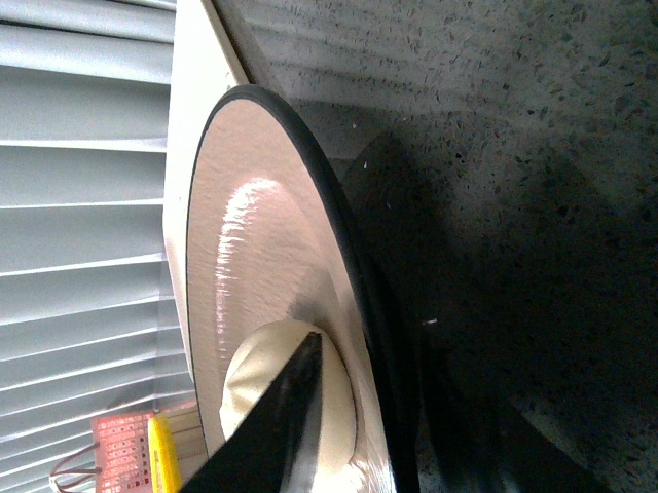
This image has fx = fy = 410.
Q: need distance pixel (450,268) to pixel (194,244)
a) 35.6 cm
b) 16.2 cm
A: b
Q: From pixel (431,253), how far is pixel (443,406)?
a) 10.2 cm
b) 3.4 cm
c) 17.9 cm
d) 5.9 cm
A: d
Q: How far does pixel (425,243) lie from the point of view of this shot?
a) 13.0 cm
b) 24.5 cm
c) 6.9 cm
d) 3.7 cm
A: a
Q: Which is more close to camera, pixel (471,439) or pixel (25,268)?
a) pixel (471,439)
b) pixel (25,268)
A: a
